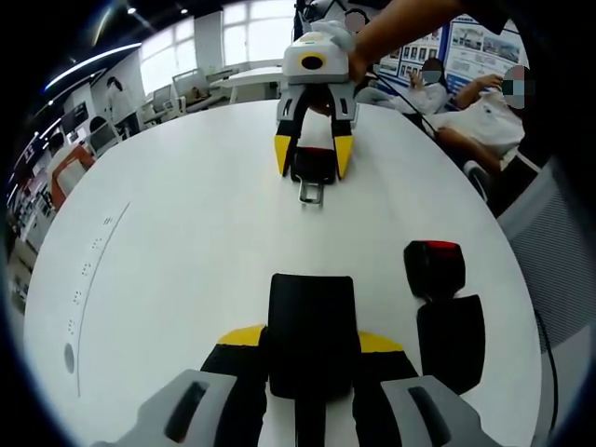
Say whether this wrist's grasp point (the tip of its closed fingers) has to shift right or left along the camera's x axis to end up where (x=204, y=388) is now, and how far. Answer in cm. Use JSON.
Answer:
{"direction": "left", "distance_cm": 4.1}

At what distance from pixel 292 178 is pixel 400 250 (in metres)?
0.14

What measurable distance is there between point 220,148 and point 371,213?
0.26 meters

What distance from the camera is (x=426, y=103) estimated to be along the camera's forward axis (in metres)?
1.08

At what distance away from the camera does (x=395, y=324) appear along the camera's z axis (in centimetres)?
12.8

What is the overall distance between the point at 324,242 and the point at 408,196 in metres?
0.13

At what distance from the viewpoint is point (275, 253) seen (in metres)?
0.16

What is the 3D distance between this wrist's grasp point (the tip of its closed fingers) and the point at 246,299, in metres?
0.06

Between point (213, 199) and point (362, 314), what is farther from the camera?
point (213, 199)

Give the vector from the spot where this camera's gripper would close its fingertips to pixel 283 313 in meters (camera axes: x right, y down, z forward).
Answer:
(-0.017, -0.019, -0.010)

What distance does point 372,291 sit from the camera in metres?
0.14

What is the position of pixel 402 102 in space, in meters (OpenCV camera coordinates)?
(0.770, -1.128, 1.172)

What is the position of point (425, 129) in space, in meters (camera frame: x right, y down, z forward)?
(0.578, -0.553, 0.733)

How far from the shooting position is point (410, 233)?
18.0 centimetres

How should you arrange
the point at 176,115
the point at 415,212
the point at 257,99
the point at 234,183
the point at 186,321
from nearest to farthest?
the point at 186,321, the point at 415,212, the point at 234,183, the point at 176,115, the point at 257,99

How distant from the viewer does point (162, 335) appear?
4.49 inches

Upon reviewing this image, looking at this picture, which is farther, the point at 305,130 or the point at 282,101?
the point at 305,130

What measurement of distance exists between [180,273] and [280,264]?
9.3cm

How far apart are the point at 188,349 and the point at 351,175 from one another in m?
0.25

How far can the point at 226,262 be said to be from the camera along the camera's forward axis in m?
0.16

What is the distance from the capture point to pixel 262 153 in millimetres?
264

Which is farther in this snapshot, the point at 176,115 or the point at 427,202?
the point at 176,115

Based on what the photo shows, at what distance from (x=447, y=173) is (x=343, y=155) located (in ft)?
0.69

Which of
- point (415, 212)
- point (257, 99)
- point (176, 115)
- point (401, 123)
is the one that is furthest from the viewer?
point (257, 99)

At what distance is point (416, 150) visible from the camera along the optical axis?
301 mm

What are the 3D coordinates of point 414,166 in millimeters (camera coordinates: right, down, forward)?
(168, -119, 261)

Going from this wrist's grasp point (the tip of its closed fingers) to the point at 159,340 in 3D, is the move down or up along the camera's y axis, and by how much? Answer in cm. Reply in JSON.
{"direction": "down", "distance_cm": 2.0}
